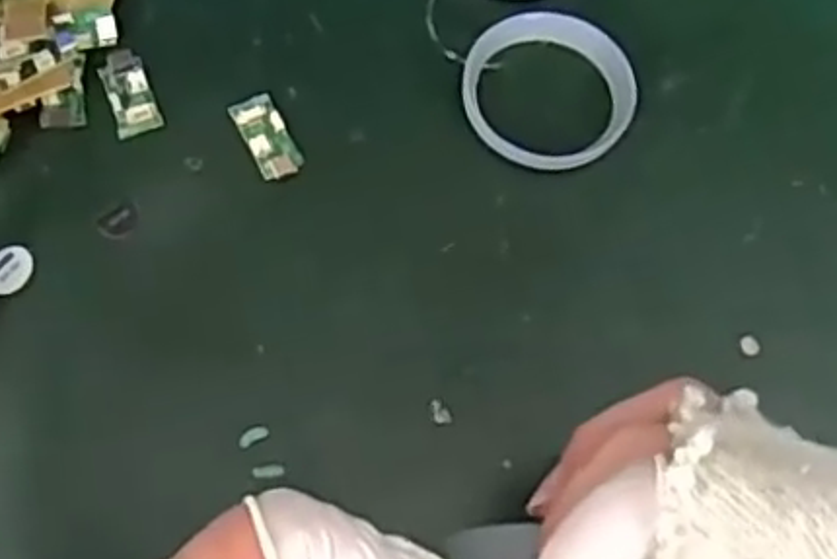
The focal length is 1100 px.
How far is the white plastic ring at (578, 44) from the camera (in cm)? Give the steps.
Edges: (460, 89), (638, 89)
Actual size ≈ 6.3 cm
Size in the image = 638 - 460 = 178 px
Distance from the camera = focal length · actual size / size in the image = 1100 · 6.3 / 178 = 38.9 cm
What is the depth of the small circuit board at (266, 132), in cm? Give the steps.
Edges: (246, 99), (288, 177)
Actual size ≈ 3.1 cm
Size in the image = √((288 - 246)² + (177 - 99)²) = 89 px
Distance from the camera = focal length · actual size / size in the image = 1100 · 3.1 / 89 = 38.3 cm
